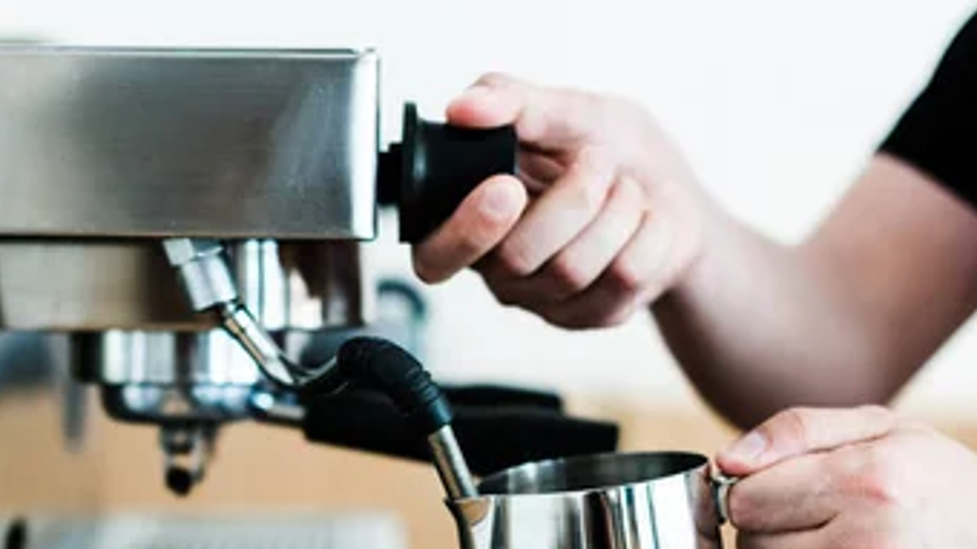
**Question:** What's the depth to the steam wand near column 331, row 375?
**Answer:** 0.899 m

